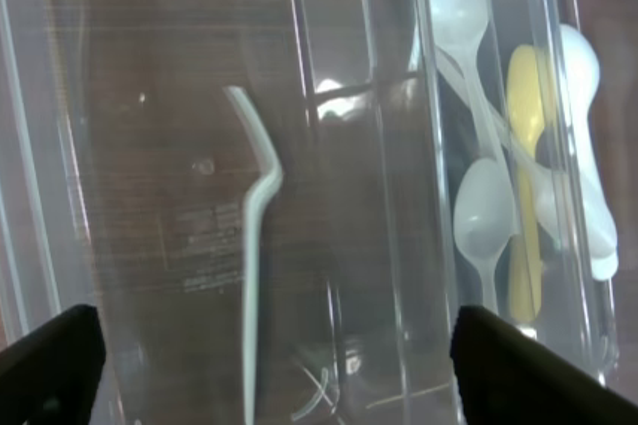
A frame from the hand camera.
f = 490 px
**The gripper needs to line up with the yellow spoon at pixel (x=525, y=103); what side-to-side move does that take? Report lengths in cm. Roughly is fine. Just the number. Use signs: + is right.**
+14

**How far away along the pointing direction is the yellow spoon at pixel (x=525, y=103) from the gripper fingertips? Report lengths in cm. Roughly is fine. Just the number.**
19

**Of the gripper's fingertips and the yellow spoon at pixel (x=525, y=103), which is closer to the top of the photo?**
the yellow spoon at pixel (x=525, y=103)

